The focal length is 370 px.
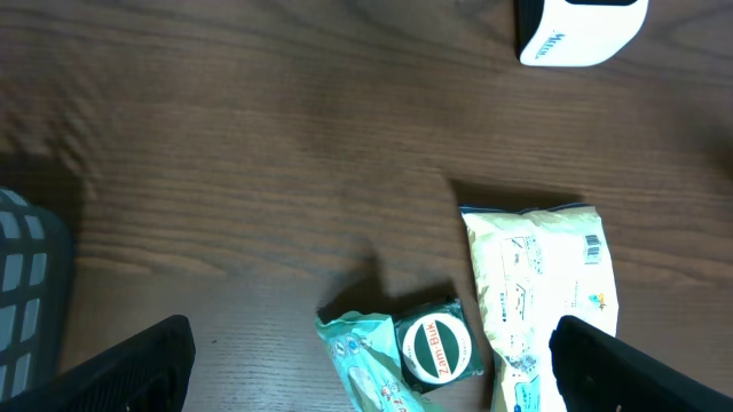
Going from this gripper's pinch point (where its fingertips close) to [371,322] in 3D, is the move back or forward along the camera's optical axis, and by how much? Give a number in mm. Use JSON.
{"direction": "forward", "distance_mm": 168}

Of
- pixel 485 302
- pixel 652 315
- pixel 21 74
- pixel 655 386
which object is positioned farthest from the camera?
pixel 652 315

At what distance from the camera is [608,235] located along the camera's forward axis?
34.3 cm

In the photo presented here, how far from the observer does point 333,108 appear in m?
0.327

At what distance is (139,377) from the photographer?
7.8cm

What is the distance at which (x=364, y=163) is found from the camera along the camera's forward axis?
326 mm

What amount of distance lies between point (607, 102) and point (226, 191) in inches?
14.26

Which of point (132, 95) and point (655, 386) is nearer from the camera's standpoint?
point (655, 386)

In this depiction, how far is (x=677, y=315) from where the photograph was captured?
13.52 inches

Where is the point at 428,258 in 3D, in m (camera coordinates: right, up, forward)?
(0.052, -0.045, 0.325)

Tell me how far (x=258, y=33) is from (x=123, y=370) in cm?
31.6

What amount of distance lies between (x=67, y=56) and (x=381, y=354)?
1.153 feet

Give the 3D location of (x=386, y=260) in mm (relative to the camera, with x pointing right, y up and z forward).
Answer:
(15, -46, 321)

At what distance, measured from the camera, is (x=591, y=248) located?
293 millimetres

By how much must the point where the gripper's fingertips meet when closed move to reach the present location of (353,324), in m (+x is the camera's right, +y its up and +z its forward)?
(-0.011, -0.051, 0.172)

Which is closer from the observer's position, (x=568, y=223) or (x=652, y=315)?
(x=568, y=223)

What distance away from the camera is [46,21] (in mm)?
308

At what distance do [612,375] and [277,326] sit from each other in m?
0.277

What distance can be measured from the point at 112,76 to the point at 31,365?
0.742 ft

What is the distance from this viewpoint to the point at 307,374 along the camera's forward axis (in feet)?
1.007

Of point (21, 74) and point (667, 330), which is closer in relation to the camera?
point (21, 74)

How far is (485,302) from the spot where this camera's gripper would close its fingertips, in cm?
21.0

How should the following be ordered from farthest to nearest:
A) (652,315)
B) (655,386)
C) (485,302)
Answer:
(652,315)
(485,302)
(655,386)

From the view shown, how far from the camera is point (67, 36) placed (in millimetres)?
309

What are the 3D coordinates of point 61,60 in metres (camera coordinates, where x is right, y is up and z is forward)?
(-0.257, 0.122, 0.307)

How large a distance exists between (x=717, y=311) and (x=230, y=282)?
44.6 centimetres

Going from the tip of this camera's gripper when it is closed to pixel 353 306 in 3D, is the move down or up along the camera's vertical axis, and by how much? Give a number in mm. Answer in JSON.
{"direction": "down", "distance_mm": 50}
